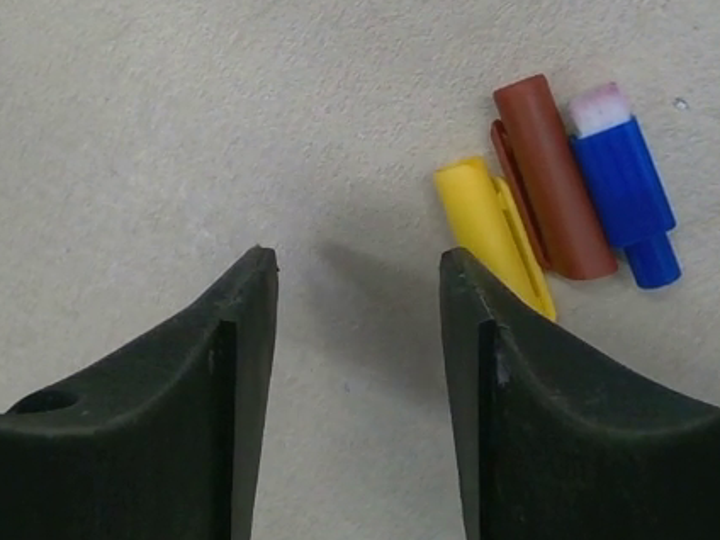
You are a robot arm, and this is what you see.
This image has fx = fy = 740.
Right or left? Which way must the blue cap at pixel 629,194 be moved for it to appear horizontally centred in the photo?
left
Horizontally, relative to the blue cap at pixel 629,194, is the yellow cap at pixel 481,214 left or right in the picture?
left
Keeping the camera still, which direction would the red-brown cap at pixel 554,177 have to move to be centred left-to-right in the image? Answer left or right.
left
